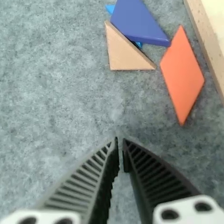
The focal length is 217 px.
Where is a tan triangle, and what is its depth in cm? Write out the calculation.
Pixel: (124, 54)
Opposite edges: (109, 67), (132, 43)
Span in pixels = √((132 - 109)² + (67 - 43)²) = 33 px
Real span ≈ 2.2 cm
Depth = focal length · real span / span in pixels = 217 · 2.2 / 33 = 14.5 cm
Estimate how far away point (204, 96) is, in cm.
14.4
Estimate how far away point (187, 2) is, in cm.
15.2
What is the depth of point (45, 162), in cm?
14.5
